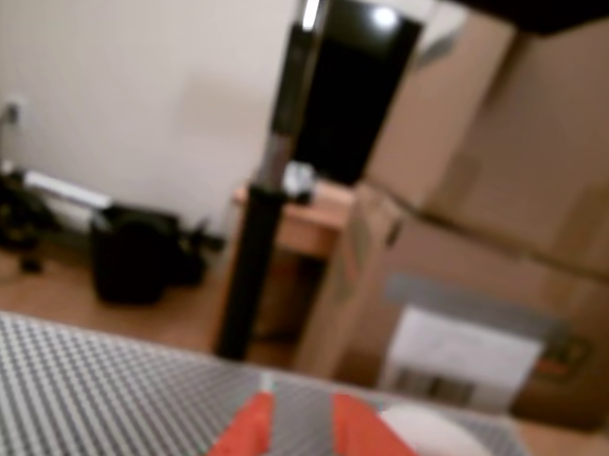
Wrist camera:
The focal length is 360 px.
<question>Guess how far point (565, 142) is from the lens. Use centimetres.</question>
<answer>approximately 42.7 centimetres</answer>
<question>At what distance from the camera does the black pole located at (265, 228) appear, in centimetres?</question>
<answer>approximately 31.3 centimetres</answer>
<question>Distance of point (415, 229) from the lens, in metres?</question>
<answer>approximately 0.443 metres</answer>
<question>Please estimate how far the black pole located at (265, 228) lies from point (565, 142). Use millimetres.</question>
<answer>approximately 379 millimetres</answer>
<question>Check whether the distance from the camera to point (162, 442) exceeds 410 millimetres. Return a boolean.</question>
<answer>false</answer>
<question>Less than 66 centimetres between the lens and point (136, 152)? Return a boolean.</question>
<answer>false</answer>
